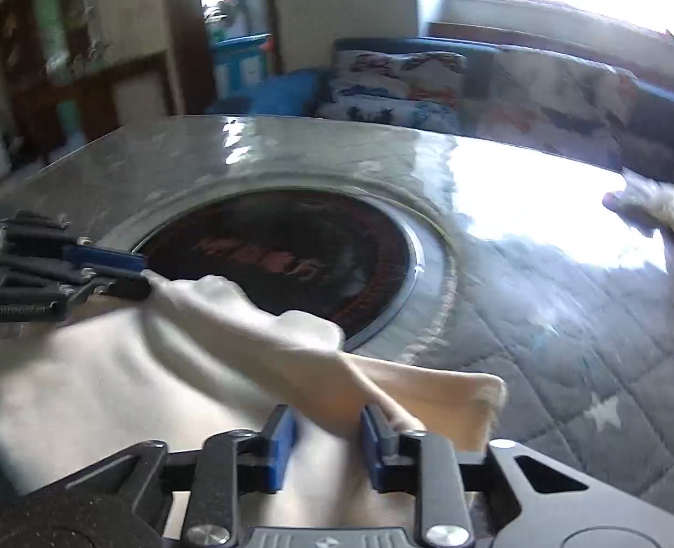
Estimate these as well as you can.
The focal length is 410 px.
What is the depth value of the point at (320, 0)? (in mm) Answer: 1762 mm
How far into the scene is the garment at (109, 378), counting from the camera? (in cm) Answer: 16.2 cm
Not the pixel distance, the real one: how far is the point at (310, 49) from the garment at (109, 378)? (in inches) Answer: 86.0 in
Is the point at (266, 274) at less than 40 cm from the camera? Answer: Yep
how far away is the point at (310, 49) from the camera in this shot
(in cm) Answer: 194.7 cm
